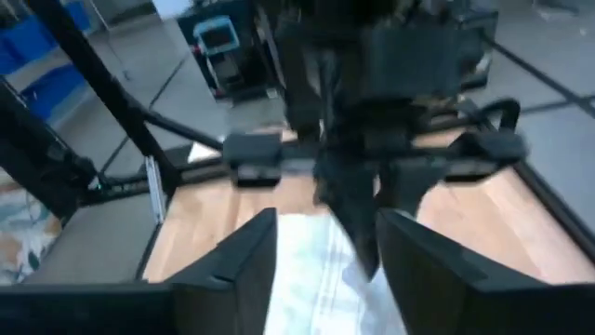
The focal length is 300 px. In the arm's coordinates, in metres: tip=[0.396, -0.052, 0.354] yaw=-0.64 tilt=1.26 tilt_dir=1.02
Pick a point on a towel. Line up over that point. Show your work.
Towel: at (311, 274)
Spot straight below the gripper: below the image
Offset right in the image ≈ -0.081 m
Offset up in the image ≈ 0.205 m
Image right, in the arm's axes = (cos(yaw), sin(yaw)) = (cos(-0.64), sin(-0.64)) = (0.802, -0.597)
Image up, in the arm's axes = (-sin(yaw), cos(yaw)) = (0.597, 0.802)
Move = offset right * image right + offset up * image up = -0.081 * (0.802, -0.597) + 0.205 * (0.597, 0.802) = (0.057, 0.213) m
New position = tip + move = (0.396, -0.052) + (0.057, 0.213) = (0.453, 0.161) m
Length of the move = sqrt(0.057^2 + 0.213^2) = 0.220 m
Lined up before the move (within 0.02 m)? 0.220 >= 0.02, so no
